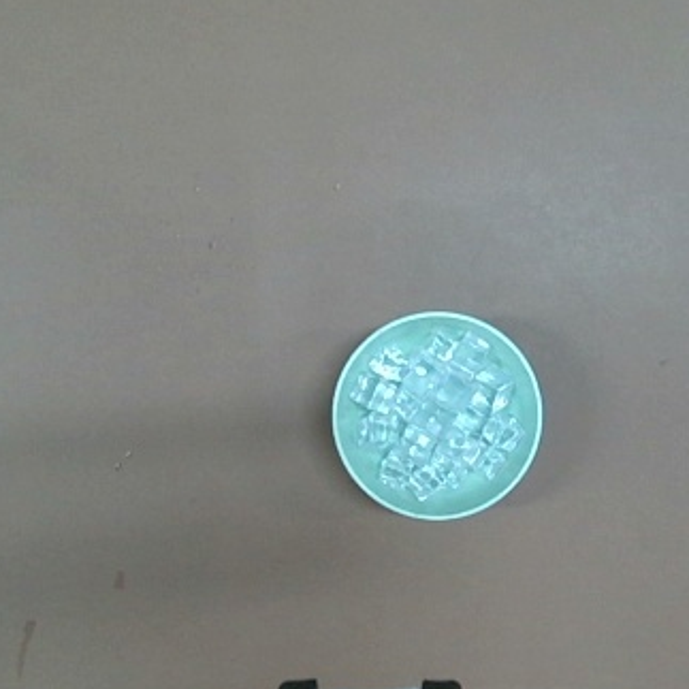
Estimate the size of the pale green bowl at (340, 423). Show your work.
Real size ≈ 13.7 cm
Edge pixels: (331, 415), (542, 415)
Apparent size = 542 − 331 = 211 px
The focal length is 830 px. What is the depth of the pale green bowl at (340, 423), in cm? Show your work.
Depth = focal length × real size / apparent size = 830 × 13.7 / 211 = 53.9 cm
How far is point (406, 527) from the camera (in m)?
0.593
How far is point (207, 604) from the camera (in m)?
0.602
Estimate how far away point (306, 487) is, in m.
0.589
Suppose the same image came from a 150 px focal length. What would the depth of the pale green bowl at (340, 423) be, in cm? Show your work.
Depth = focal length × real size / apparent size = 150 × 13.7 / 211 = 9.7 cm
